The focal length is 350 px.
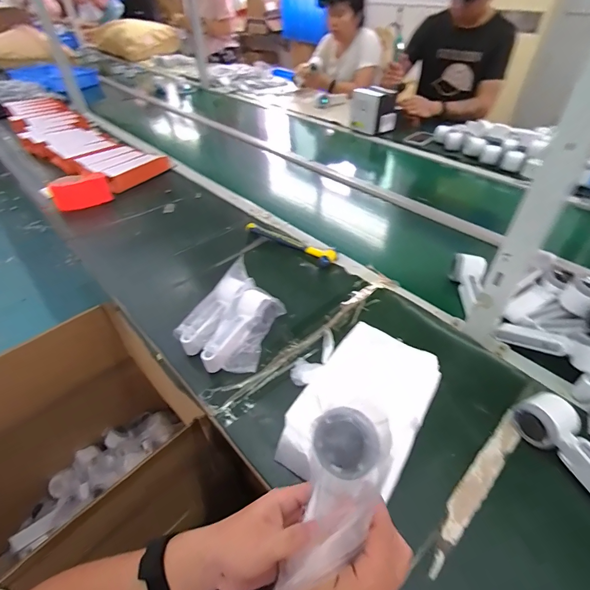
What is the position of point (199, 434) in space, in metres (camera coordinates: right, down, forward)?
(-0.171, 0.251, 0.621)

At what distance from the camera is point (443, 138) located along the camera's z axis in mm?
1273

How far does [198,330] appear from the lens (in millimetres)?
582

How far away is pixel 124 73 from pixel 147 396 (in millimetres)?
2202

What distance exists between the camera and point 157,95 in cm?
201.3

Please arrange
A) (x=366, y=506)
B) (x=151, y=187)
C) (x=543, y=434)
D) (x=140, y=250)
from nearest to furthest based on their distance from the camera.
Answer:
(x=366, y=506) → (x=543, y=434) → (x=140, y=250) → (x=151, y=187)

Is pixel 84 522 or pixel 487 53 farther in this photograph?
pixel 487 53

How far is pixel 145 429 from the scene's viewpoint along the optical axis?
42.35 inches

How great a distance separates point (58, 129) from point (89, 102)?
0.904 metres

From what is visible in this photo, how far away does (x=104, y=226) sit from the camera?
3.030ft

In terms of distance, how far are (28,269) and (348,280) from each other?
196.8 cm

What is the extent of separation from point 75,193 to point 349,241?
1.572 metres

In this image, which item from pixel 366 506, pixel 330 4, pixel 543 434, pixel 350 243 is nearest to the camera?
pixel 366 506

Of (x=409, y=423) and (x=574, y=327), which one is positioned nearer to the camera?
(x=409, y=423)

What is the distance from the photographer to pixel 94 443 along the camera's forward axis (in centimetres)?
102.5

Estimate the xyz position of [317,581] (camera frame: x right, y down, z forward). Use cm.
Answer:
(1.7, 21.3, 25.7)

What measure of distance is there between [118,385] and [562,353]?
3.465 ft

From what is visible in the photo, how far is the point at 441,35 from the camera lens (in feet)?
4.778

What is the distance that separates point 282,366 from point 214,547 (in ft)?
0.937

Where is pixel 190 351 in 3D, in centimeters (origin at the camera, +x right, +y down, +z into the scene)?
(-17.7, 9.5, 58.2)

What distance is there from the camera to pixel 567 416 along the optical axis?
458mm

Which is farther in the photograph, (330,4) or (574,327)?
(330,4)

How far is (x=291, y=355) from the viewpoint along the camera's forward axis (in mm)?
589
